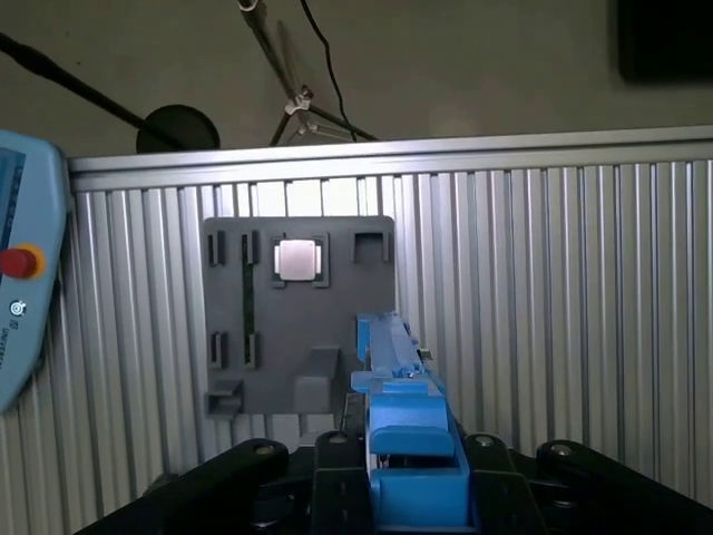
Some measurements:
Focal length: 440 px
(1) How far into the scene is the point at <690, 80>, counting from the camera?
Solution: 1231 millimeters.
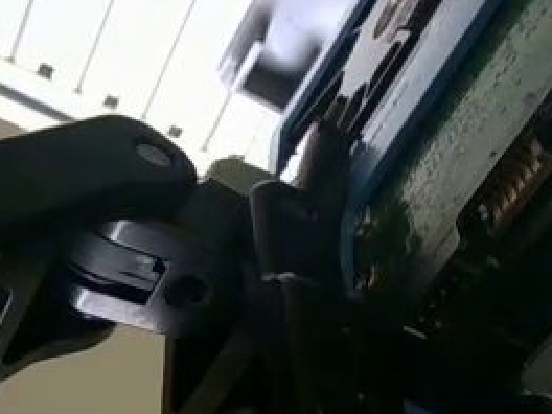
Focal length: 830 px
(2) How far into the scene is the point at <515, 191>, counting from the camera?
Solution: 97 millimeters.
